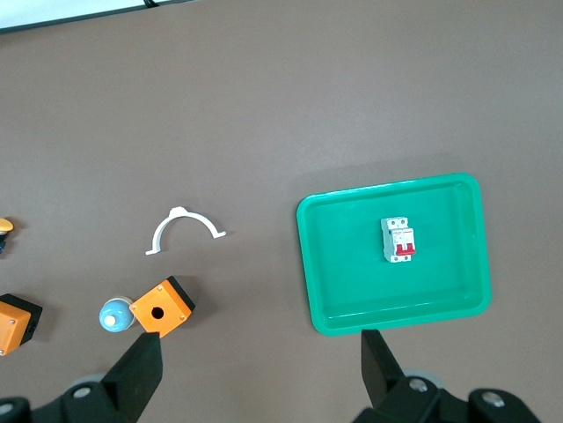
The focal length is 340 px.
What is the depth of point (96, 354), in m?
0.658
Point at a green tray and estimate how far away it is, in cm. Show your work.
Pixel: (358, 291)
Edge pixels: (304, 267), (485, 241)
Span in pixels = sqrt((485 - 304)^2 + (267 - 241)^2) = 183 px
True span ≈ 33.0 cm
Depth = focal length * true span / span in pixels = 340 * 33.0 / 183 = 61.3 cm
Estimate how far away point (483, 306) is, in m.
0.619
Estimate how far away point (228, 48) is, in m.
0.618
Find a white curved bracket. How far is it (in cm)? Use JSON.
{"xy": [179, 211], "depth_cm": 62.4}
